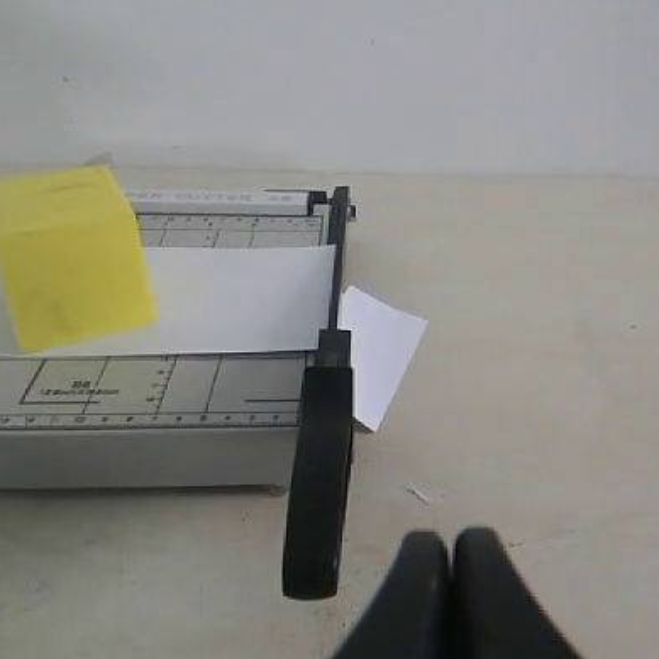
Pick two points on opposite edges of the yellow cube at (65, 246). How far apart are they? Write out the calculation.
True size ≈ 8.1 cm
Edges: (49, 172), (86, 339)
Apparent size = √((86 - 49)² + (339 - 172)²) = 171 px
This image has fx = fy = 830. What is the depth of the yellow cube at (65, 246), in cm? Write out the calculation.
Distance from the camera = focal length · true size / apparent size = 830 · 8.1 / 171 = 39.3 cm
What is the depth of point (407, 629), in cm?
8.8
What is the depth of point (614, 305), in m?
0.51
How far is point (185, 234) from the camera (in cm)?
49.0
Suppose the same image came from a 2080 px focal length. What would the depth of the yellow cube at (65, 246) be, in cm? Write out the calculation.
Distance from the camera = focal length · true size / apparent size = 2080 · 8.1 / 171 = 98.5 cm
